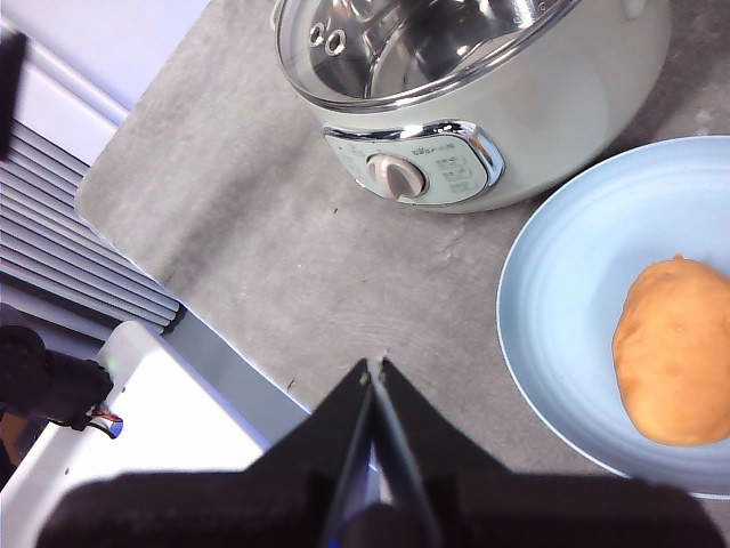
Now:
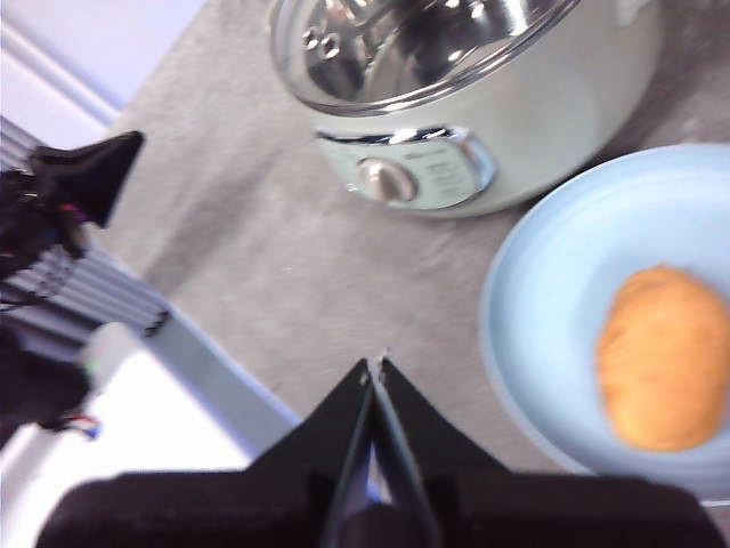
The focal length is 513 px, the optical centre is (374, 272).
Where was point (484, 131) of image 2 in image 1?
[492, 126]
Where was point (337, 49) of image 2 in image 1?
[342, 46]
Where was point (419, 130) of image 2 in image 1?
[427, 126]
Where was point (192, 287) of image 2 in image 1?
[205, 286]
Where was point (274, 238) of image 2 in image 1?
[285, 235]
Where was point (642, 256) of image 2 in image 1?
[658, 246]
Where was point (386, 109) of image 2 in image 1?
[393, 104]
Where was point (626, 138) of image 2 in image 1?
[637, 131]
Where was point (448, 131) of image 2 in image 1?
[456, 126]
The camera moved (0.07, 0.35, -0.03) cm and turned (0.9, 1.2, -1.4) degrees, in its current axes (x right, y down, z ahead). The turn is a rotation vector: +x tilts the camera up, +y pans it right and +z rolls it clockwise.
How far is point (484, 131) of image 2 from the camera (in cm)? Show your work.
Match in image 1: (492, 126)
Lens distortion: small
Without the rotation = (492, 126) rotated by (-0.9, -1.2, 1.4) degrees = (484, 138)
Parallax in y = 138 - 131 = 7 px, too small to triangulate
Depth ~ 29.1 cm
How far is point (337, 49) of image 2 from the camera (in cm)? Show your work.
Match in image 1: (342, 46)
Lens distortion: small
Without the rotation = (342, 46) rotated by (-0.9, -1.2, 1.4) degrees = (337, 54)
Parallax in y = 54 - 49 = 5 px, too small to triangulate
Depth ~ 39.1 cm
